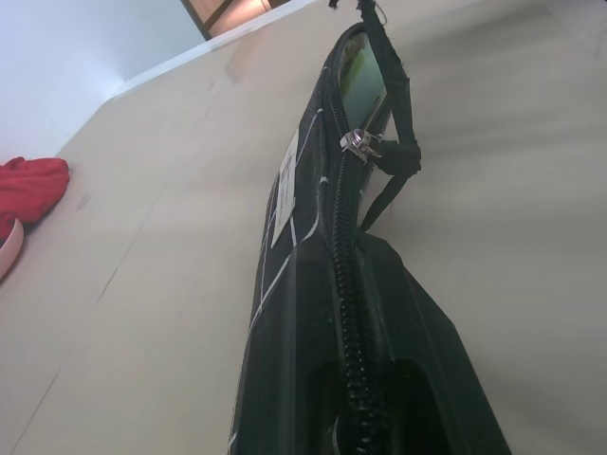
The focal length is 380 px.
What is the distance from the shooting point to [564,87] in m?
0.205

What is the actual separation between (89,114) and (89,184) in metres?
0.376

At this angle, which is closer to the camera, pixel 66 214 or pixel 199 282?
pixel 199 282

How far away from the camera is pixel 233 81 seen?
0.486 metres

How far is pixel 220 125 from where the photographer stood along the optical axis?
40.4 centimetres

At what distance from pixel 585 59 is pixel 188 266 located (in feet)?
0.902

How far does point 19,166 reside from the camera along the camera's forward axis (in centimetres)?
56.9

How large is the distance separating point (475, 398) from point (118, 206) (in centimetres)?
40.1

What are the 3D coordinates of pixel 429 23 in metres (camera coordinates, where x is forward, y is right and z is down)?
(0.326, 0.111, -0.178)

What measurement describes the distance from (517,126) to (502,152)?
0.021m

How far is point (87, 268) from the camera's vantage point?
32.7 cm

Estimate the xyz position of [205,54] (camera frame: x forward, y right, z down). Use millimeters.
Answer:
(691, -180, -318)

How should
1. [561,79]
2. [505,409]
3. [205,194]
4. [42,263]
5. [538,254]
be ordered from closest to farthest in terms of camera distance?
[505,409] → [538,254] → [561,79] → [205,194] → [42,263]

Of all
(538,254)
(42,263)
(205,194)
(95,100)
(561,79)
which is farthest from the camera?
(95,100)

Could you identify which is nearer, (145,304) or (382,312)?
(382,312)

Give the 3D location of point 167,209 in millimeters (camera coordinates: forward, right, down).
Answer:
(331, -119, -14)

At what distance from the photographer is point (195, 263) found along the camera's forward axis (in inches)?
10.14

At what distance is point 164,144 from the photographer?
1.472 ft

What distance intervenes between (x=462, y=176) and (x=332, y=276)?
14.9cm

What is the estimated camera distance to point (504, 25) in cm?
27.3

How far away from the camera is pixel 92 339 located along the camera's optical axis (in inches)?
9.96

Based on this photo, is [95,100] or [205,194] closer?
[205,194]

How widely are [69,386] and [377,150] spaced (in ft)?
0.797
